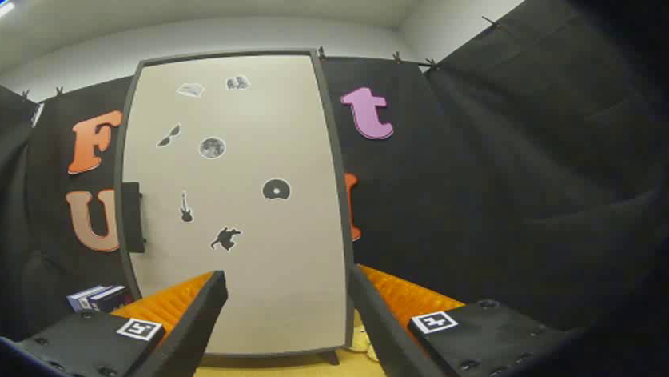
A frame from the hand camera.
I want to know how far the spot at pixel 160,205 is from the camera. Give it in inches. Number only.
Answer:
14
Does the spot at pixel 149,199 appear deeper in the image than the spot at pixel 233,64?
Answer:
nope
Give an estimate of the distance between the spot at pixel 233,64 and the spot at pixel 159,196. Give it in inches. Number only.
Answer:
12
